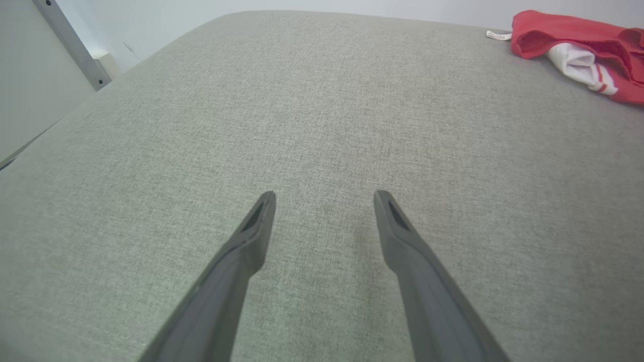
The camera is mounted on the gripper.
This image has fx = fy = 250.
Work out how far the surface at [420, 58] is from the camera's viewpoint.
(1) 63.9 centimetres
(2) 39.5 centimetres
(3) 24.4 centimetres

3

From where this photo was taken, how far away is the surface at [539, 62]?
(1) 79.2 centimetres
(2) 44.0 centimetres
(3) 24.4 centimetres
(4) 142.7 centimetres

3

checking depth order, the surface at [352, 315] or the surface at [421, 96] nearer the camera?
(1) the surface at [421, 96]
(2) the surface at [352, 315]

2

